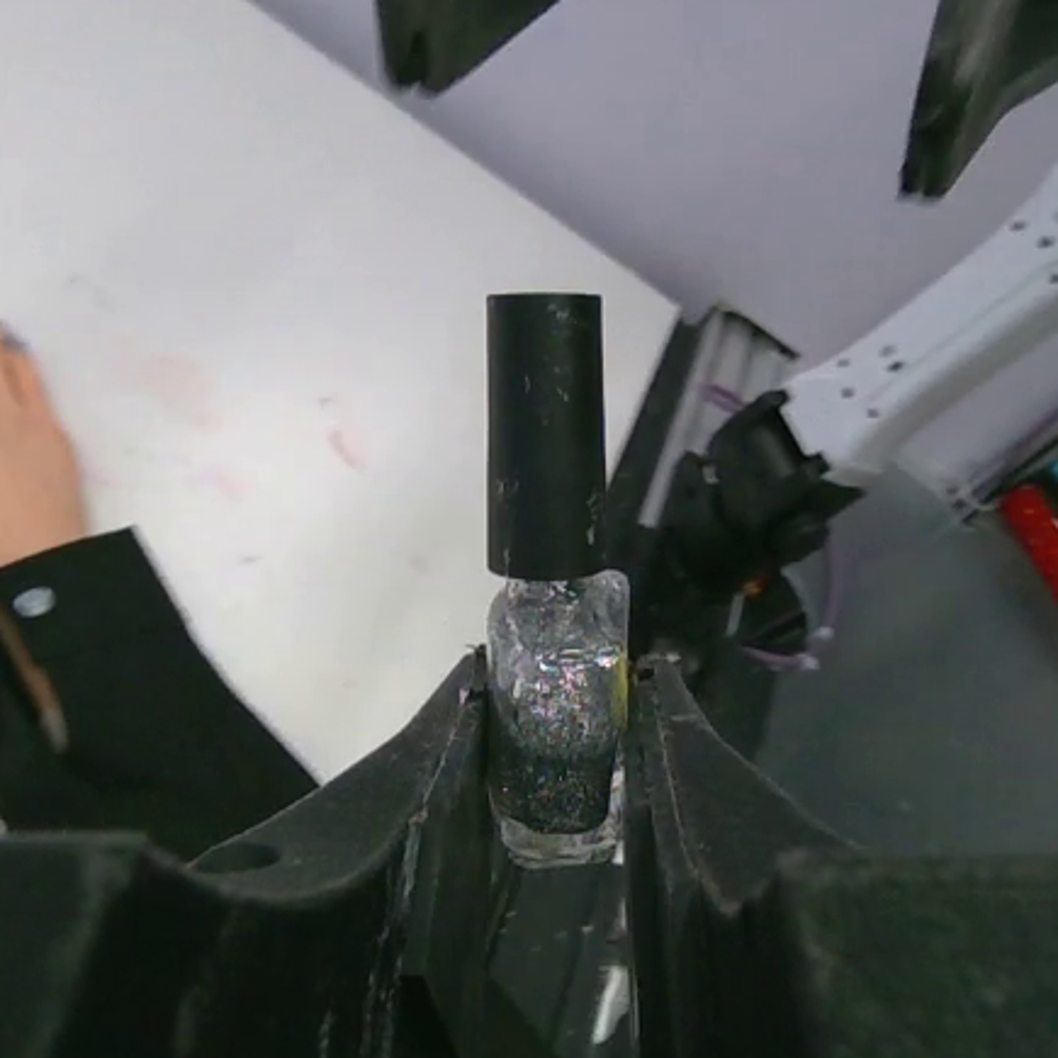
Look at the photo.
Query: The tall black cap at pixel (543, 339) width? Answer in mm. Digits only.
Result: 14
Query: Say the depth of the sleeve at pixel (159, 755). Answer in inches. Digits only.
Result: 14.8
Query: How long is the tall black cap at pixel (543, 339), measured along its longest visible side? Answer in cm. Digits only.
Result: 3.4
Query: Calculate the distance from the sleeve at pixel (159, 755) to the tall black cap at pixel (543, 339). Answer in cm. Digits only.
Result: 33.1
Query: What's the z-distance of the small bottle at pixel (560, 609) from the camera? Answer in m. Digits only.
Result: 0.115
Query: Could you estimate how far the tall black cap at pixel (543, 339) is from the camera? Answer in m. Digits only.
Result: 0.114
